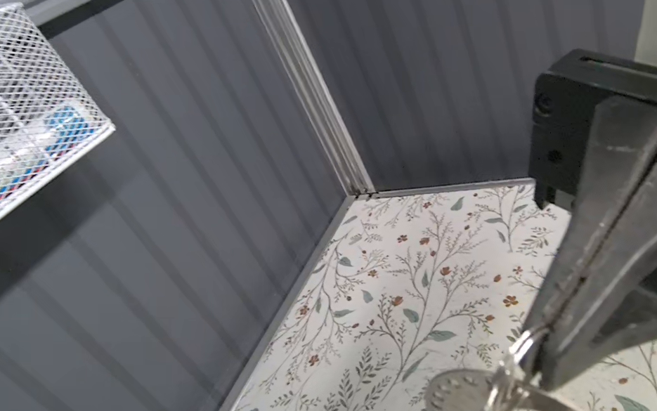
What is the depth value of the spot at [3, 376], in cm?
47.5 cm

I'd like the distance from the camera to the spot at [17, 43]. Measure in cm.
38.7 cm

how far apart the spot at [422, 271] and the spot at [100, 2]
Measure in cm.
48.8 cm

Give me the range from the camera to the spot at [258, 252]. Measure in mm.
733 mm

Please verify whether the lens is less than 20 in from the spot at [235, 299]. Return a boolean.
False

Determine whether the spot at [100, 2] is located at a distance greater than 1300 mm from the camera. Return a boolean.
False

